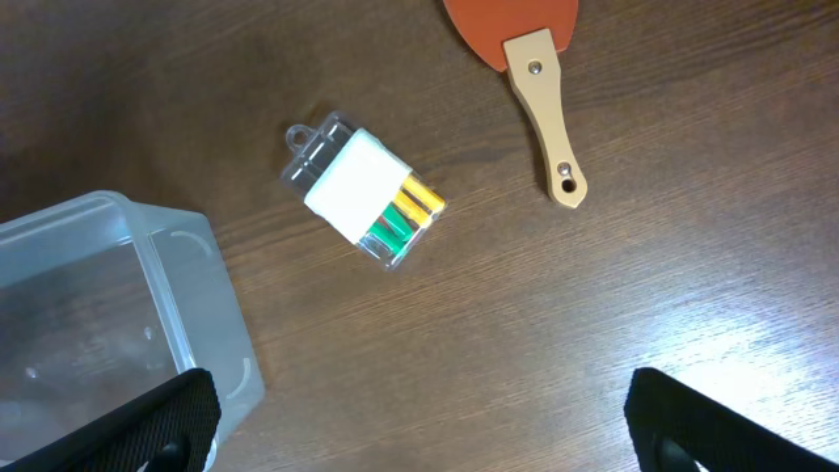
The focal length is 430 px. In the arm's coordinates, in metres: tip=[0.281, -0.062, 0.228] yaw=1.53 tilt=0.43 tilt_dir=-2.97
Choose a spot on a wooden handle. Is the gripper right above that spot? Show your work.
Wooden handle: pixel (528, 50)
Going straight down, the gripper lands at: (446, 277)
Gap right in the picture ~ 0.060 m
Gap up in the picture ~ 0.168 m
Picture right, in the arm's axes = (cos(yaw), sin(yaw)) = (cos(1.53), sin(1.53)) = (0.041, 0.999)
Picture up, in the arm's axes = (-sin(yaw), cos(yaw)) = (-0.999, 0.041)
Move = gap right * picture right + gap up * picture up = 0.060 * (0.041, 0.999) + 0.168 * (-0.999, 0.041) = (-0.165, 0.067) m
Goal = tip + move = (0.281, -0.062) + (-0.165, 0.067) = (0.116, 0.005) m
Length of the move = sqrt((-0.165)**2 + 0.067**2) = 0.178 m
Lined up (within 0.02 m)? 0.178 >= 0.02, so no
